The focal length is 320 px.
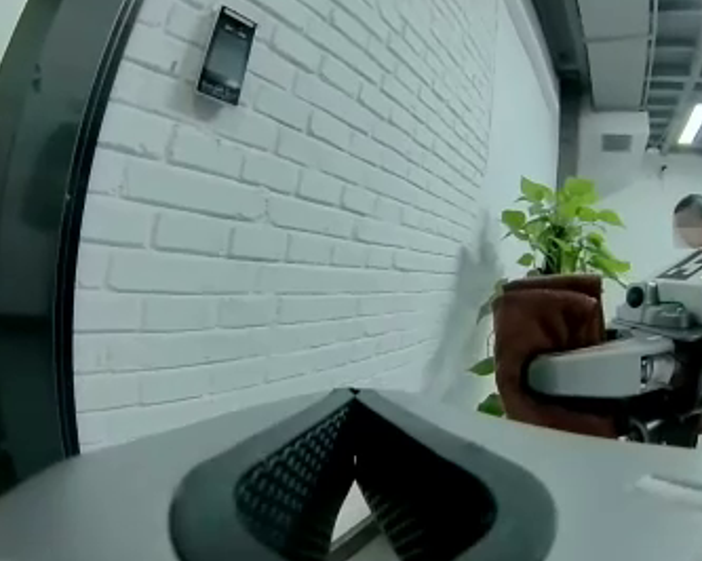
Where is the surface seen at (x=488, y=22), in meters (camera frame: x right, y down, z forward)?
(0.677, -1.242, 1.176)

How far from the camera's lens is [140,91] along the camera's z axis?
353mm

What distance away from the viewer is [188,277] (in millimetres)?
480

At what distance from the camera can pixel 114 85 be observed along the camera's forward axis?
1.067 feet

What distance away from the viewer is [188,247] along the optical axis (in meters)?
0.471

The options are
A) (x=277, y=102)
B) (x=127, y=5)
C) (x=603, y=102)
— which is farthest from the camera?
(x=603, y=102)

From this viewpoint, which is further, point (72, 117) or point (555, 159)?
point (555, 159)

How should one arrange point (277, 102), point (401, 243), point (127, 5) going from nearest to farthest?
1. point (127, 5)
2. point (277, 102)
3. point (401, 243)

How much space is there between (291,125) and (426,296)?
75.8 centimetres

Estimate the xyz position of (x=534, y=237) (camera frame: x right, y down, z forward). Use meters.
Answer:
(0.838, -0.182, 1.324)

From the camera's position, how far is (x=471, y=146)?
119.5 cm

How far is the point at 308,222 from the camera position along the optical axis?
0.645 metres

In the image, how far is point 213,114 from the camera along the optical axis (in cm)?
44.3

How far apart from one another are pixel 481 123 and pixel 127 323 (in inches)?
57.23

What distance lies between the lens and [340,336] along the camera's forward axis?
0.796 metres

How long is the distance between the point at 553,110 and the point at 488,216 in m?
2.278

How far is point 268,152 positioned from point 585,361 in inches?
21.53

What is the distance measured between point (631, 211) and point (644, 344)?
13.698ft

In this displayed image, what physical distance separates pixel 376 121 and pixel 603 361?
728 millimetres

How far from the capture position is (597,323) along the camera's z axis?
185mm

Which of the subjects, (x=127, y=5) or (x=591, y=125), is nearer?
(x=127, y=5)

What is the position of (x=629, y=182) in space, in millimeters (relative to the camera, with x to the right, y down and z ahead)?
(3265, -1052, 2892)

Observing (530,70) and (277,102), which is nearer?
(277,102)
